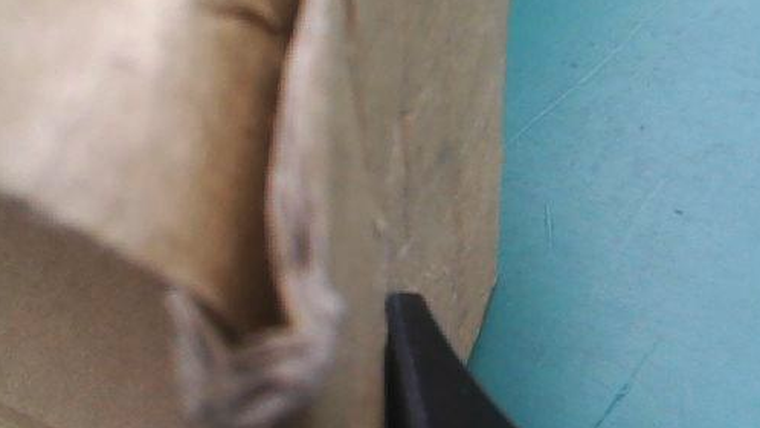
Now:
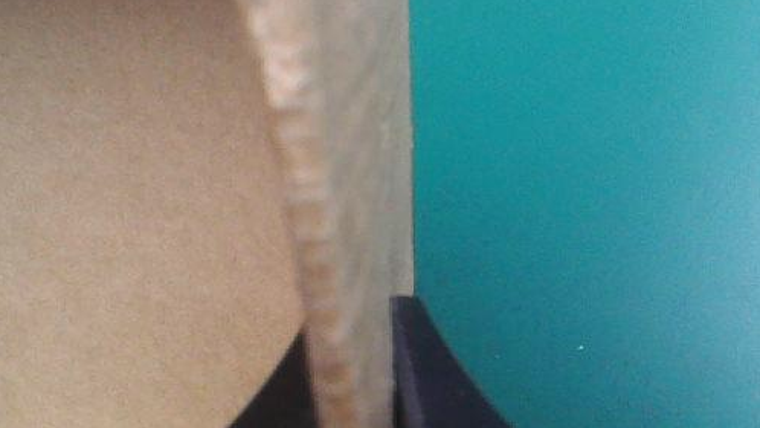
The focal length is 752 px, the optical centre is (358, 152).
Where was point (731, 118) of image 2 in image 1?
out of view
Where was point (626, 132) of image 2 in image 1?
out of view
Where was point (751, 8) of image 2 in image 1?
out of view
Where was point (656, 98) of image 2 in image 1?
out of view
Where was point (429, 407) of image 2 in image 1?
on the gripper
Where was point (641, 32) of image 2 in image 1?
out of view
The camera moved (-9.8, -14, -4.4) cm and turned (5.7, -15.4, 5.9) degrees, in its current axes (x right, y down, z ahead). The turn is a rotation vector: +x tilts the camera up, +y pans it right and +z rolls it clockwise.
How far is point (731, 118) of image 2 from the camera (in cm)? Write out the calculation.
Same point in image 1: out of view, so can't triangulate
Estimated depth ≈ 37.2 cm
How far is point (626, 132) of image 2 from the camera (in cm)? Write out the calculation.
Same point in image 1: out of view, so can't triangulate
Estimated depth ≈ 39.7 cm
